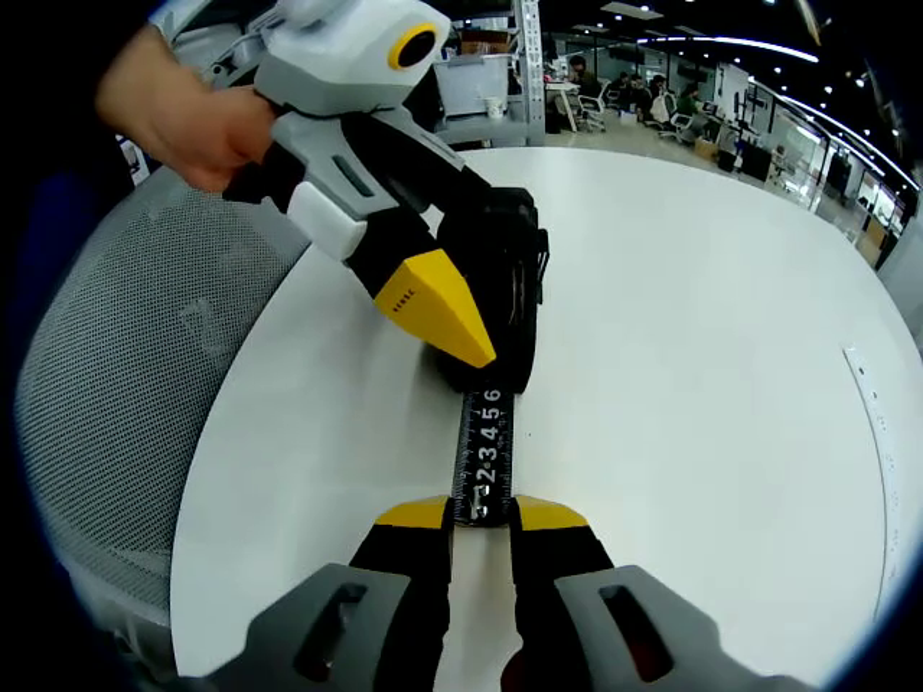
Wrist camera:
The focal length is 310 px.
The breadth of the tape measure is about 2.3 cm.
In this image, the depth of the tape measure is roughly 11.5 cm.
